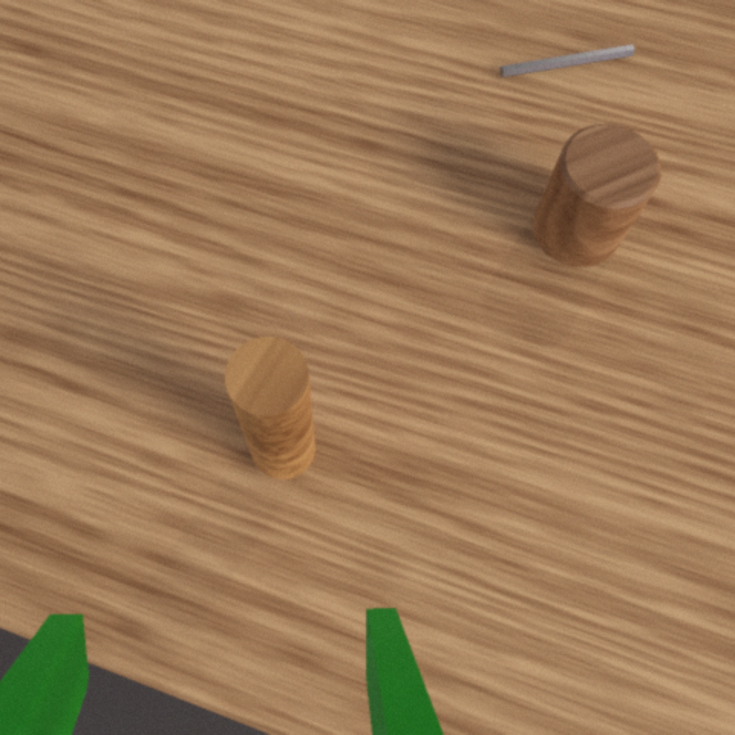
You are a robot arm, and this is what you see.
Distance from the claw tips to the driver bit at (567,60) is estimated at 251 millimeters.
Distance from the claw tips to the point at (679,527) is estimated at 172 millimeters.
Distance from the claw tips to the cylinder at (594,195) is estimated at 173 millimeters.
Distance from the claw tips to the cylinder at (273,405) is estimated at 83 millimeters.
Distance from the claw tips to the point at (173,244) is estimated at 184 millimeters.
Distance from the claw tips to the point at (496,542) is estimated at 143 millimeters.
